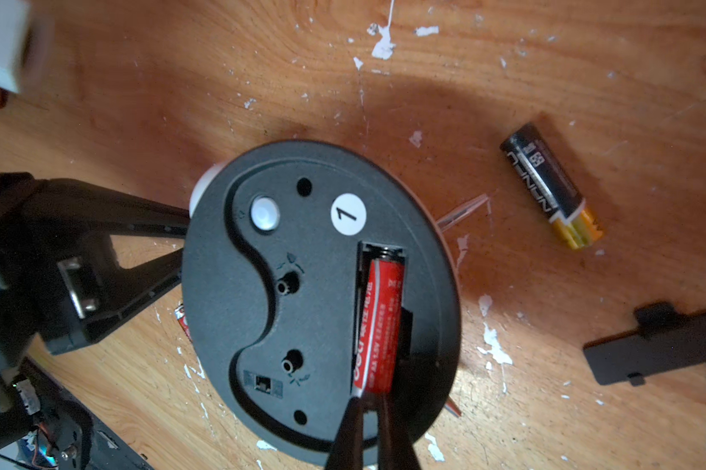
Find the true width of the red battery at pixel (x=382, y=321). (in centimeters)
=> 1.3 centimeters
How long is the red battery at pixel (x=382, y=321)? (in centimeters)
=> 4.1 centimeters
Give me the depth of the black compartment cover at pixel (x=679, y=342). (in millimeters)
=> 109 millimeters
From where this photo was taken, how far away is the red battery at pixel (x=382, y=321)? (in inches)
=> 3.6 inches
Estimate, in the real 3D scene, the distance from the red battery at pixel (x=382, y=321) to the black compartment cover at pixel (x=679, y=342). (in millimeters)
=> 116 millimeters
